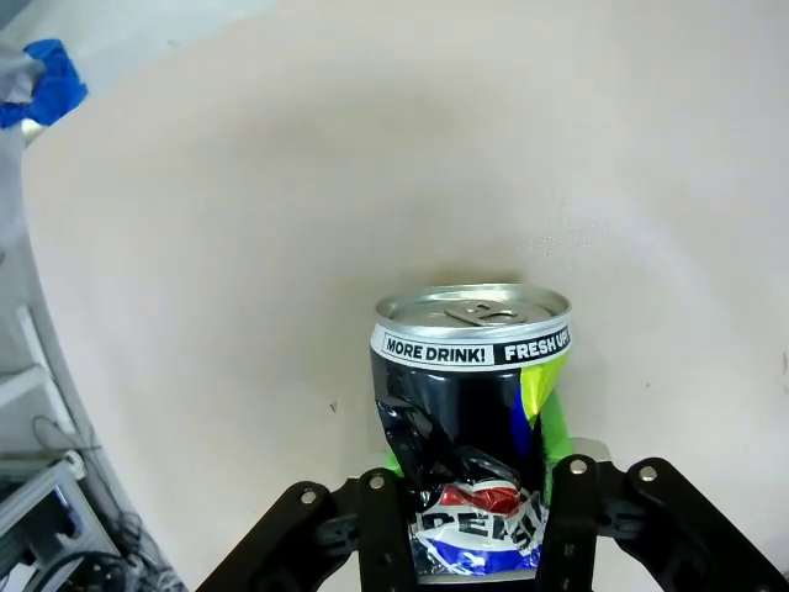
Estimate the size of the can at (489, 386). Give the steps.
True size ≈ 4.5 cm
Opposite edges: (373, 385), (552, 387)
Size in the image = sqrt((552 - 373)^2 + (387 - 385)^2) = 179 px
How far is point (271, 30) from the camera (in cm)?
12.9
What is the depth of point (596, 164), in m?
0.130
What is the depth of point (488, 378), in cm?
10.0
